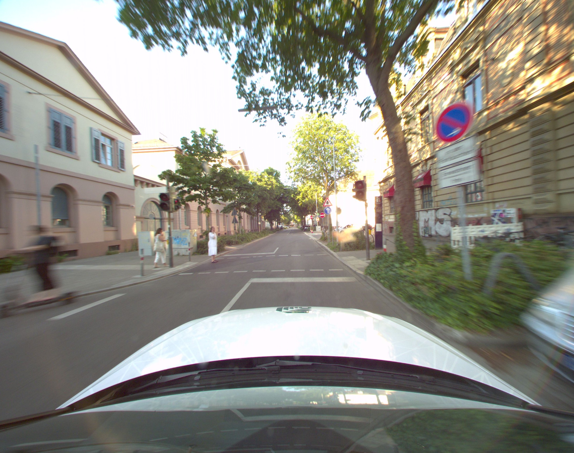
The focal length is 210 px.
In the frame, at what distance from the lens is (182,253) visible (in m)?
12.6

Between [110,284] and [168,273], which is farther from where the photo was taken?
[168,273]

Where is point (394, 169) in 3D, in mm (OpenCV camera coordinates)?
(2470, -1328, 5145)

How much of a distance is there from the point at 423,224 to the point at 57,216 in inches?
813

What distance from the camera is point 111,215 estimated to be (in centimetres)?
1411

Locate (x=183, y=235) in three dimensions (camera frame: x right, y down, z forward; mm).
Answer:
(-6304, 611, 12609)

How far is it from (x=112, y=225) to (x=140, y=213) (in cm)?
273

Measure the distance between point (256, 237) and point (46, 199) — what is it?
2007cm

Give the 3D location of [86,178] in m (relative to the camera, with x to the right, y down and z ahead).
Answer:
(-11.39, -2.58, 11.99)

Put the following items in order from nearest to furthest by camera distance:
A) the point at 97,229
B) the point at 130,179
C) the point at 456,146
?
1. the point at 456,146
2. the point at 97,229
3. the point at 130,179

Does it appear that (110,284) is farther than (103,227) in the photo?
No

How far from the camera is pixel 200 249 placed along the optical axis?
13.5 metres

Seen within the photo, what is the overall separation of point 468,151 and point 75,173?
16.3 m

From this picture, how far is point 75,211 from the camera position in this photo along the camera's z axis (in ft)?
38.0

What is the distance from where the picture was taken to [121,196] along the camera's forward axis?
14.4m

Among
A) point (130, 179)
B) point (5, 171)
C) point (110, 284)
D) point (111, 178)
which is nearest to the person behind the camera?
point (110, 284)

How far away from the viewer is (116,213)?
14.2 meters

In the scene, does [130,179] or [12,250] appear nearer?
[12,250]

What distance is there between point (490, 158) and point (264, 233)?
30.5 meters

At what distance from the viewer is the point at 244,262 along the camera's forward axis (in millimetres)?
9639

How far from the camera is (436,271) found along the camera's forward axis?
3788 millimetres

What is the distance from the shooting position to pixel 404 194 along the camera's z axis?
4.99 metres

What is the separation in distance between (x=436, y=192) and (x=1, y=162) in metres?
20.5
